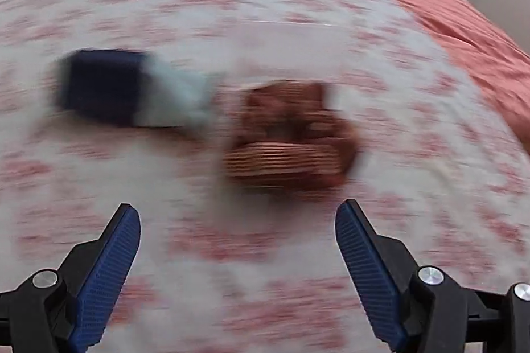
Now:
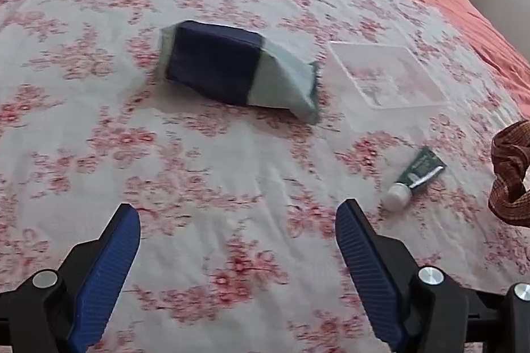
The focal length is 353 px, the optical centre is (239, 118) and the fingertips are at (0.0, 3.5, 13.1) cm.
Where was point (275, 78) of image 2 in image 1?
[160, 97]
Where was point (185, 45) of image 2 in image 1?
[80, 74]
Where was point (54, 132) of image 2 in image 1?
out of view
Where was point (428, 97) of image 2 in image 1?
[360, 91]
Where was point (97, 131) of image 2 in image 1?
[3, 166]
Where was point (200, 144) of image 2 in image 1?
[91, 171]
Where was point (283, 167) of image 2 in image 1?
[167, 188]
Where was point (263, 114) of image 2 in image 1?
[152, 134]
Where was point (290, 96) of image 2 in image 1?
[176, 113]
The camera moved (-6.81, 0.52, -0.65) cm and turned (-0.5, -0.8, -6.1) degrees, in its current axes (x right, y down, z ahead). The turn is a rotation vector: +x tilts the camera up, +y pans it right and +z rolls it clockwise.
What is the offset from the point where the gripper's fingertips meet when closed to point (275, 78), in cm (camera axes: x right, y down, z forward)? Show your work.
Same point in image 1: (160, 97)
Lens distortion: small
Without the rotation = (160, 97) rotated by (0.5, 0.8, 6.1) degrees = (168, 86)
Disparity in x = 168 - 275 = -107 px
Pixels from centre = 168 - 239 = -71 px
Depth = (focal length * move right - pixels from centre * move ahead) / disparity = (353 * (-6.81) - (-71) * (-0.65)) / (-107) = (-2403.93 - 46.15) / (-107) = -2450.08 / (-107) = 22.9 cm
Right of the camera = (x - centre x) * depth / focal length = (275 - 239) * 22.9 / 353 = 2.3 cm
Down from the camera = (y - centre y) * depth / focal length = (78 - 118) * 22.9 / 353 = -2.6 cm
Offset = (right, down, depth) - fingertips = (2.3, -2.6, 22.9) - (0.0, 3.5, 13.1) = (2.3, -6.1, 9.8) cm
Between the fingers? no
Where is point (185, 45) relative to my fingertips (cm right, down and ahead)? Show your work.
Same point in image 1: (80, 74)
Lens distortion: too large to triangulate
Depth: about 22.2 cm
Right of the camera: about -3.5 cm
Down from the camera: about -4.7 cm
Offset = (right, down, depth) - fingertips = (-3.5, -4.7, 22.2) - (0.0, 3.5, 13.1) = (-3.5, -8.2, 9.1) cm
Between the fingers? no
